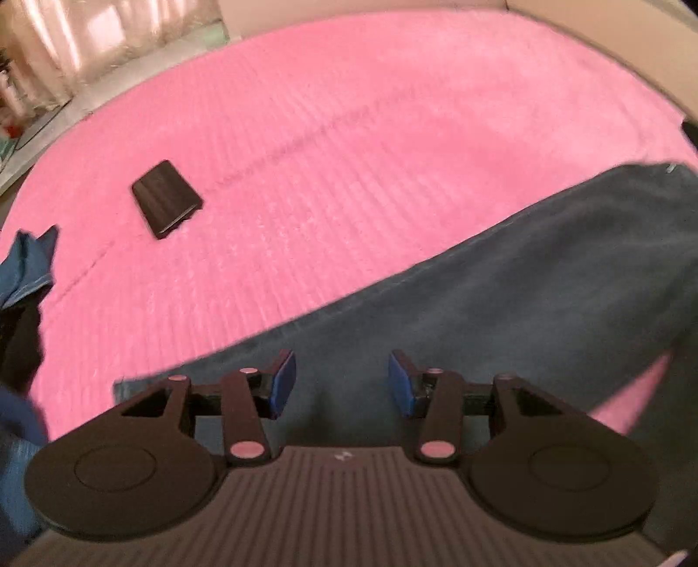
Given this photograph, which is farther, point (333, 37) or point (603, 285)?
point (333, 37)

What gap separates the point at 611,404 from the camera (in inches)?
6.84

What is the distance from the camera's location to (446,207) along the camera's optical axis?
28.7cm

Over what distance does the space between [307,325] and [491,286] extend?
14.3 centimetres

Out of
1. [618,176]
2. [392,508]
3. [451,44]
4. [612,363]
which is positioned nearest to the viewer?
[392,508]

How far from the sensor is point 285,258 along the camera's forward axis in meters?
0.28

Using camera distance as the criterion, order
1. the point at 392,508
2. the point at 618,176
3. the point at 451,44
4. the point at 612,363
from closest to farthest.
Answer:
1. the point at 392,508
2. the point at 612,363
3. the point at 618,176
4. the point at 451,44

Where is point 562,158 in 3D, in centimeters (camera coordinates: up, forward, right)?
(14.5, 31.3, 25.2)

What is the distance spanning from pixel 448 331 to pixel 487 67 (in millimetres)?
494

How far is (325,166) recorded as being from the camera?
33.4 centimetres

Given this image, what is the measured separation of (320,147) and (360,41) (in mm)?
404

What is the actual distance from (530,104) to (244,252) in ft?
1.43

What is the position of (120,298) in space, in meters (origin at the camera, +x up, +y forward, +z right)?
(-0.017, 0.276, -0.227)

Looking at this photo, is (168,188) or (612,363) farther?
(168,188)

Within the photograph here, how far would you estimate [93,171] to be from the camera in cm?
43.0

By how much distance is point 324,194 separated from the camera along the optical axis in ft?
1.02

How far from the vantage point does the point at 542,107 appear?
1.230 feet

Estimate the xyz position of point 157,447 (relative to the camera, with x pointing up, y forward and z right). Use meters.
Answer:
(-0.036, 0.057, -0.042)

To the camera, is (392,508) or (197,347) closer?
(392,508)

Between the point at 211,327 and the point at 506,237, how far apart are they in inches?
10.07

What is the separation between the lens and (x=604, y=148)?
1.049ft

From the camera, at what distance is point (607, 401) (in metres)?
0.18

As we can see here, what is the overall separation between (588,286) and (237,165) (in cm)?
38.1
